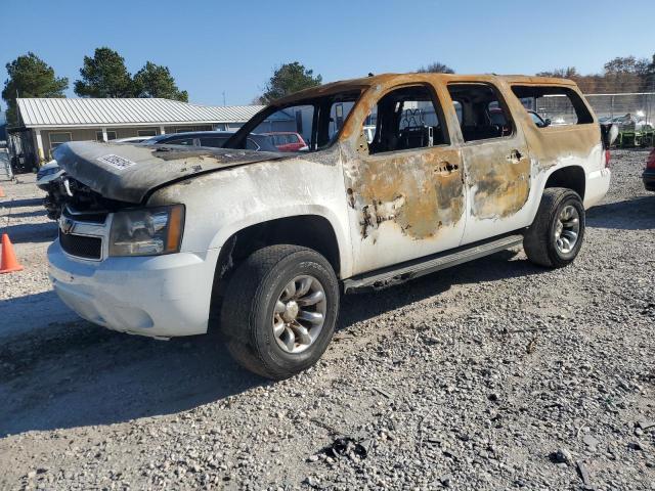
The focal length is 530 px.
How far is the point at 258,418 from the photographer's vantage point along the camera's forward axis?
2988 mm

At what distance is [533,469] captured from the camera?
2.42 m

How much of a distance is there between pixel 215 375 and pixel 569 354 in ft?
7.83

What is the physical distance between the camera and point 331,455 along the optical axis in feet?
8.54

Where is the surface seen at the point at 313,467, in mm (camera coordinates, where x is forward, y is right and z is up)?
(2518, -66, -1062)

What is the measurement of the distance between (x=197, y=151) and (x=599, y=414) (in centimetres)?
300

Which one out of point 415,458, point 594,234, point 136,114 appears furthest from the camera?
point 136,114

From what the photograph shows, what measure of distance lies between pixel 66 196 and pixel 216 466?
2766mm

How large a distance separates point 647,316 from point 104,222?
4.00 metres

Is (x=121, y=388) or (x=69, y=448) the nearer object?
(x=69, y=448)

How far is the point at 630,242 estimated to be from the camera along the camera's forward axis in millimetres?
6617

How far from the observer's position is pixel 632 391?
120 inches

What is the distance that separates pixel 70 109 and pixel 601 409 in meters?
39.6

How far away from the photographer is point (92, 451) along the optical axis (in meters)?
2.77

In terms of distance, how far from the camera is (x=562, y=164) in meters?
5.33

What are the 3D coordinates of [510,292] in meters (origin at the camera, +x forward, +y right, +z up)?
(4.95, 1.71, -0.44)

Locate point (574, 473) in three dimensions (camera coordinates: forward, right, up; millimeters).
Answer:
(2381, 1115, -1028)

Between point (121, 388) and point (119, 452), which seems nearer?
point (119, 452)

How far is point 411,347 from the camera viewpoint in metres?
3.84

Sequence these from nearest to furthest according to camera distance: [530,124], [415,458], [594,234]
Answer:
1. [415,458]
2. [530,124]
3. [594,234]

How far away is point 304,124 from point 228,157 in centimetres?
193

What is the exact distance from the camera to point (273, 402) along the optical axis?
3.16 meters
